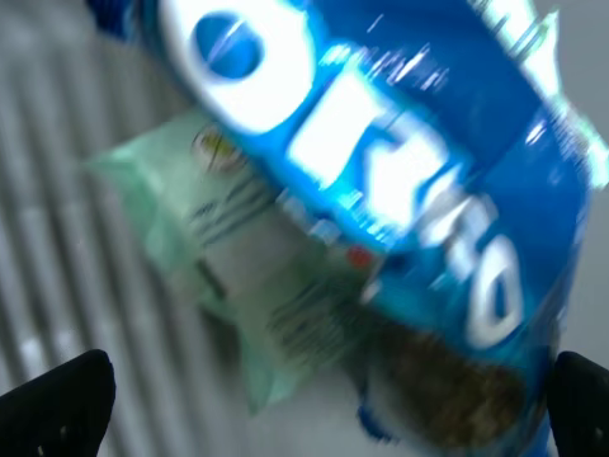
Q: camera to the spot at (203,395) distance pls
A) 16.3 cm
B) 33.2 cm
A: A) 16.3 cm
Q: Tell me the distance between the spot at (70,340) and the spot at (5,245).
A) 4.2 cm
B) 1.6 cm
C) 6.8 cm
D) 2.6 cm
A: A) 4.2 cm
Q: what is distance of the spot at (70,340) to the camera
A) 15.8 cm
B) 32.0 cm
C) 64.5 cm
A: A) 15.8 cm
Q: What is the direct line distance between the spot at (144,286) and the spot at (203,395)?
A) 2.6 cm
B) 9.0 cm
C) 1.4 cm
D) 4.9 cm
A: D) 4.9 cm
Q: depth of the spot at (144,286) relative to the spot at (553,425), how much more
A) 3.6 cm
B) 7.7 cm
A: B) 7.7 cm
